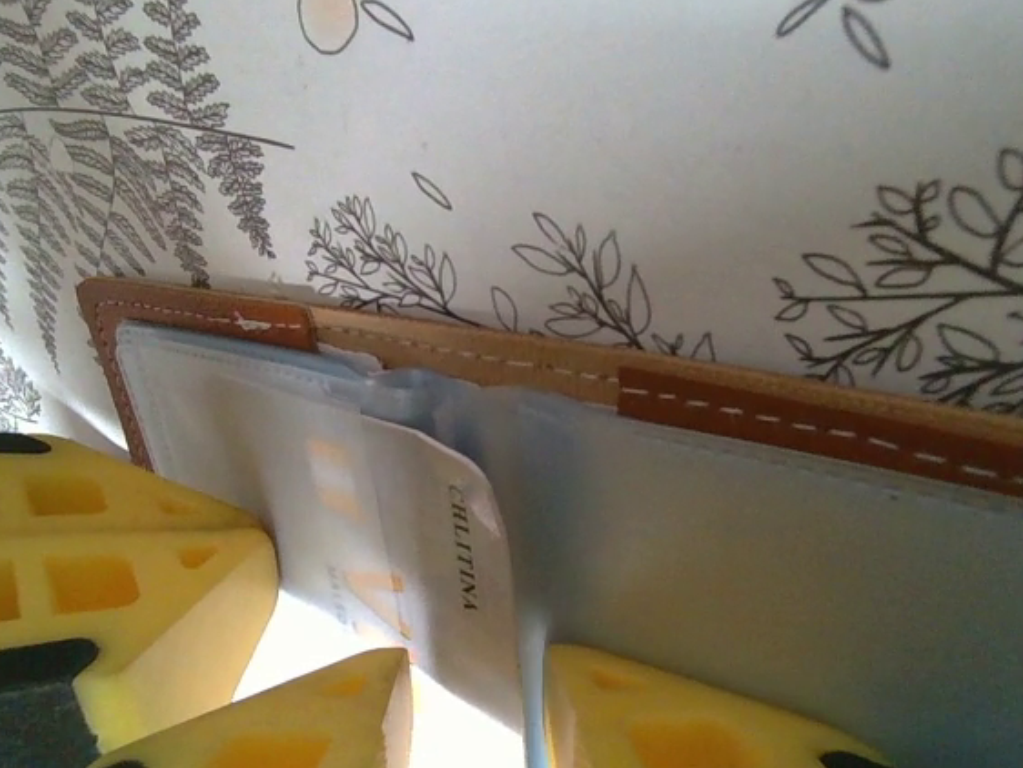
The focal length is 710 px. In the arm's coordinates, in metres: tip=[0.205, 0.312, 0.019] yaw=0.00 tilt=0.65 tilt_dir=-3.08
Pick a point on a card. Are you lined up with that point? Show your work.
Card: at (410, 517)
Going straight down, the gripper lands at: (487, 667)
Error right in the image ≈ -0.011 m
Error up in the image ≈ 0.020 m
Image right, in the arm's axes = (cos(yaw), sin(yaw)) = (cos(0.00), sin(0.00)) = (1.000, 0.000)
Image up, in the arm's axes = (-sin(yaw), cos(yaw)) = (0.000, 1.000)
Move = error right × image right + error up × image up = -0.011 × (1.000, 0.000) + 0.020 × (0.000, 1.000) = (-0.011, 0.020) m
Target = tip + move = (0.205, 0.312) + (-0.011, 0.020) = (0.194, 0.332) m
Distance to move = √((-0.011)² + 0.020²) = 0.023 m
Lined up (within 0.02 m)? 0.023 ≥ 0.02, so no
